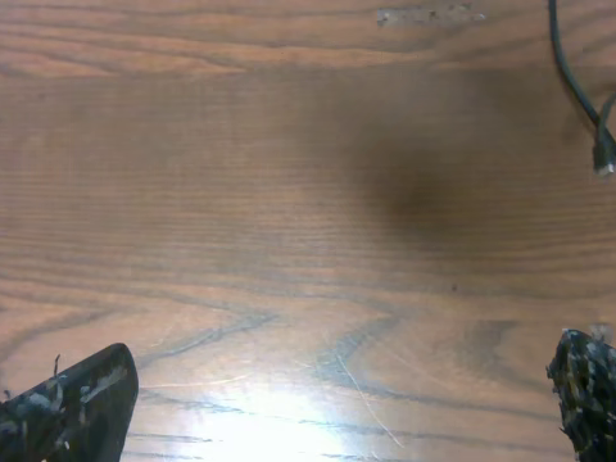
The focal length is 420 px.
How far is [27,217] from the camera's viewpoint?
1.029ft

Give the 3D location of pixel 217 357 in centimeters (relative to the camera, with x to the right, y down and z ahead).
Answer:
(-5.9, 8.4, 27.9)

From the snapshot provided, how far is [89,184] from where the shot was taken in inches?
12.34

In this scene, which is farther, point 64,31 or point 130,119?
point 64,31

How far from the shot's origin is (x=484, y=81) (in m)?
0.294

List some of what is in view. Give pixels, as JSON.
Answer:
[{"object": "black cable", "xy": [580, 96]}]

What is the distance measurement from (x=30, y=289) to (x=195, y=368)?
13.3 cm

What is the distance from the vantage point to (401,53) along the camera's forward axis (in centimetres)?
30.5

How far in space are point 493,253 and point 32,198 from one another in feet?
1.086

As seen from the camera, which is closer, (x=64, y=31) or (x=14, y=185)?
(x=14, y=185)

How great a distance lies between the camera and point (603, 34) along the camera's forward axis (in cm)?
29.1

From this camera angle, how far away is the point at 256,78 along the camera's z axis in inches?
12.38

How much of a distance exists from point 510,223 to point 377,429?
0.160 m

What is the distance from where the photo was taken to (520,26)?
29.9 centimetres

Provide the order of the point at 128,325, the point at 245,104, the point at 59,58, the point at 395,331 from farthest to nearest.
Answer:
the point at 59,58, the point at 245,104, the point at 128,325, the point at 395,331

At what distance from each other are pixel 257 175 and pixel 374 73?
0.114 metres

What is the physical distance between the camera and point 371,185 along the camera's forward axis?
289 mm

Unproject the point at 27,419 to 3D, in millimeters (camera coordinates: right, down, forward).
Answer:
(-45, 30, 70)
